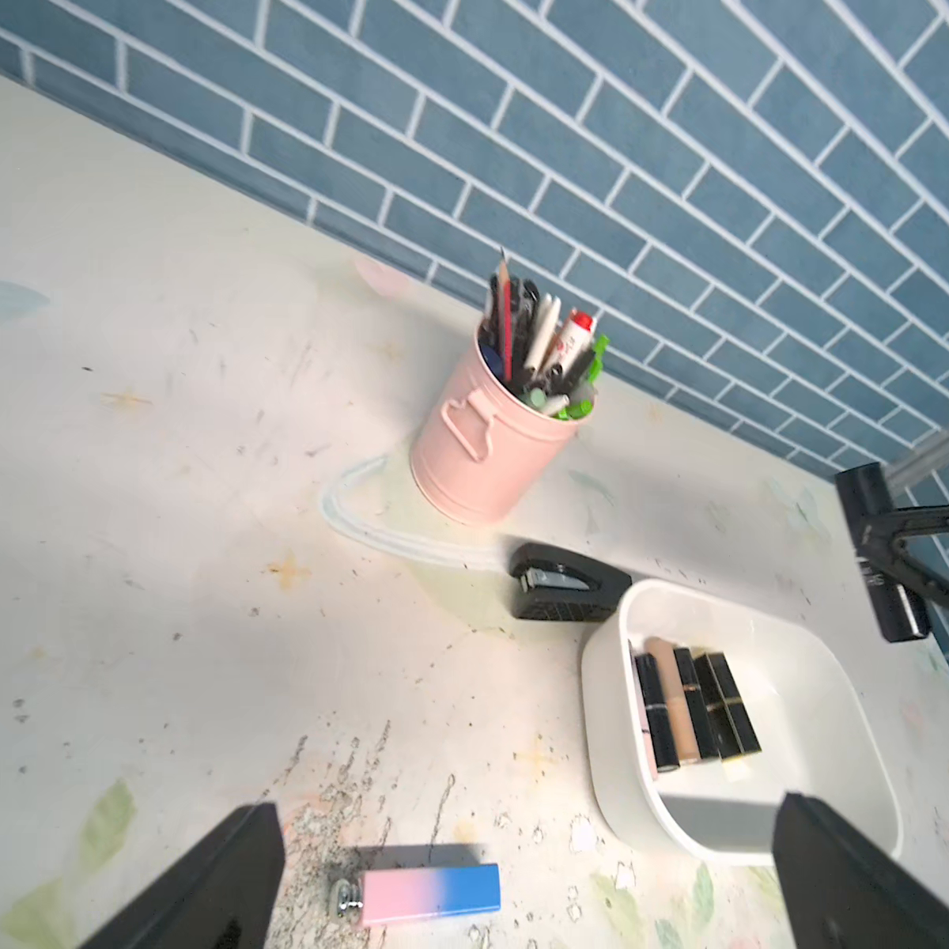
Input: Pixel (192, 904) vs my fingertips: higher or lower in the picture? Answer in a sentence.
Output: In the picture, pixel (192, 904) appears lower than the fingertips.
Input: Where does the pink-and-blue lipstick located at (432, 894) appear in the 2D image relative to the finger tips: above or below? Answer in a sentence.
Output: In the 2D image, the pink-and-blue lipstick located at (432, 894) is below the finger tips.
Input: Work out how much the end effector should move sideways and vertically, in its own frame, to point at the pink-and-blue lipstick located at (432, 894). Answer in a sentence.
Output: The gripper should go 4.4 cm to the left and 17.9 cm down.
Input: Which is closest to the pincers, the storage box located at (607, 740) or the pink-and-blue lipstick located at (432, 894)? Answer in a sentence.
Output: Among the storage box located at (607, 740) and the pink-and-blue lipstick located at (432, 894), the end effector's fingertips are closer to the pink-and-blue lipstick.
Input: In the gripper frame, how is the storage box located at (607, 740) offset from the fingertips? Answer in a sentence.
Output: It's 5.0 cm to the right, 17.5 cm down and 16.6 cm forward.
